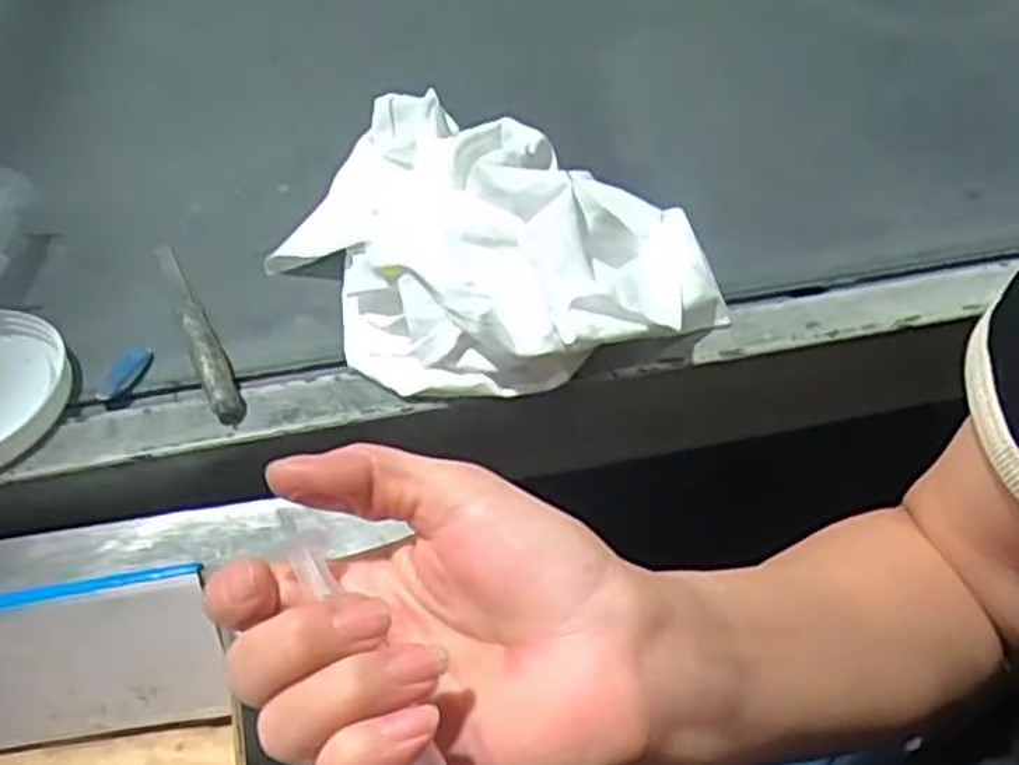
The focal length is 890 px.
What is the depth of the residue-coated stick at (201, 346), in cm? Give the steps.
Edge pixels: (164, 245), (235, 425)
True span ~ 11.4 cm
Apparent span = sqrt((235 - 164)**2 + (425 - 245)**2) = 193 px
Depth = focal length * true span / apparent span = 890 * 11.4 / 193 = 52.6 cm
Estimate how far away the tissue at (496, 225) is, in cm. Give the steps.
Edge pixels: (266, 259), (709, 262)
True span ~ 26.5 cm
Apparent span = sqrt((709 - 266)**2 + (262 - 259)**2) = 443 px
Depth = focal length * true span / apparent span = 890 * 26.5 / 443 = 53.2 cm
